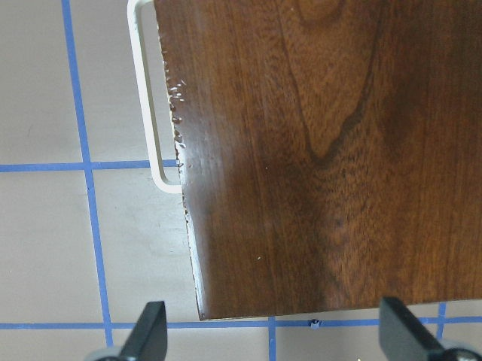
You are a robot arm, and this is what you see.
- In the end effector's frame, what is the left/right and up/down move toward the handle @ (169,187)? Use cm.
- 7.8 cm to the left, 3.5 cm up
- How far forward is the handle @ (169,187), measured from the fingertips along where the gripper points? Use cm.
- 15.1 cm
